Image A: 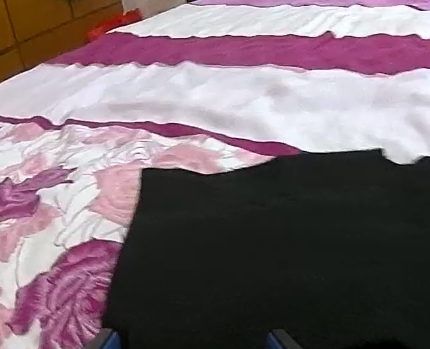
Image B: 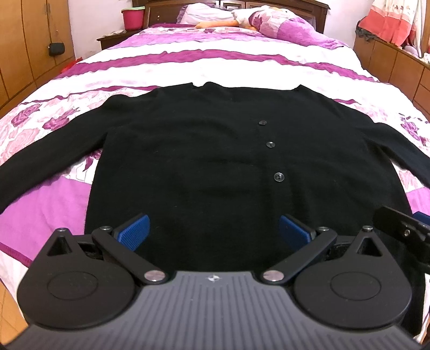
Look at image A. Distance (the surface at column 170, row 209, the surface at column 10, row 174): 0.219m.
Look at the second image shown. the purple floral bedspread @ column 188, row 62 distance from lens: 0.532m.
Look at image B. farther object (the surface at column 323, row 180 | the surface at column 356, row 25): The surface at column 356, row 25.
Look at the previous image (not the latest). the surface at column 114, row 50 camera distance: 0.851m.
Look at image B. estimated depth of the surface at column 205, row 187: 0.214m.
